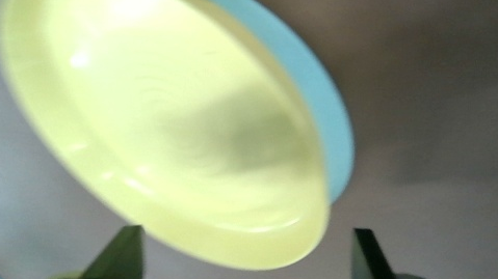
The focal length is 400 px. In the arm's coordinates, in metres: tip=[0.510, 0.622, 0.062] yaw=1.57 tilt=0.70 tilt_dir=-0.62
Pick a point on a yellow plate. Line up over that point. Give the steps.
Yellow plate: pixel (151, 92)
Going straight down, the gripper lands at: (288, 176)
Offset right in the picture ≈ -0.076 m
Offset up in the picture ≈ 0.025 m
Picture right, in the arm's axes = (cos(yaw), sin(yaw)) = (cos(1.57), sin(1.57)) = (0.001, 1.000)
Picture up, in the arm's axes = (-sin(yaw), cos(yaw)) = (-1.000, 0.001)
Move = offset right · picture right + offset up · picture up = -0.076 · (0.001, 1.000) + 0.025 · (-1.000, 0.001) = (-0.025, -0.076) m
Target = tip + move = (0.510, 0.622) + (-0.025, -0.076) = (0.485, 0.546) m
Length of the move = √((-0.025)² + (-0.076)²) = 0.080 m
Lined up already (within 0.02 m)? 0.080 ≥ 0.02, so no
